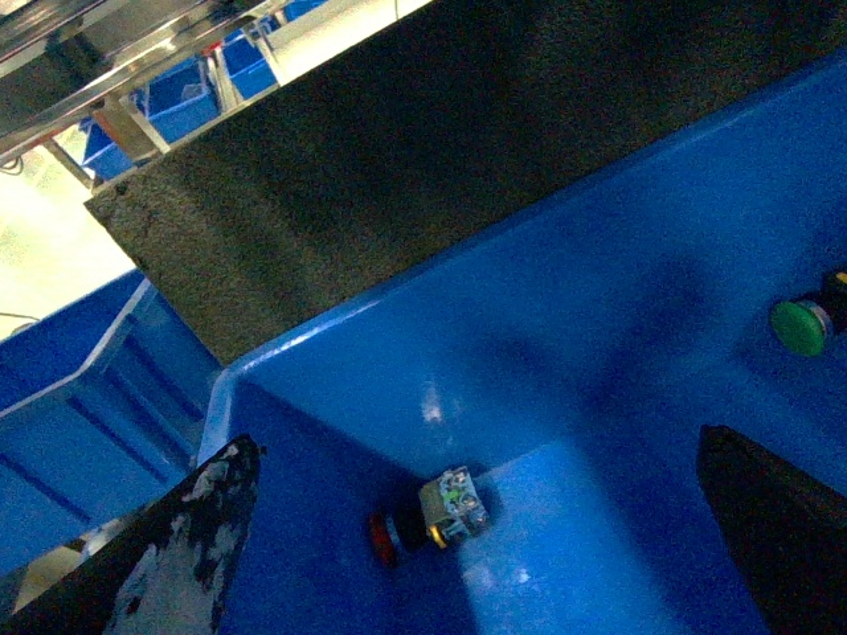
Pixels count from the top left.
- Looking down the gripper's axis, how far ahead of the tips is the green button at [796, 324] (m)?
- 0.216m
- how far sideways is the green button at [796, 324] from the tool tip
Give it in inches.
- 8.6in right
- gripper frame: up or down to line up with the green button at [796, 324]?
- down
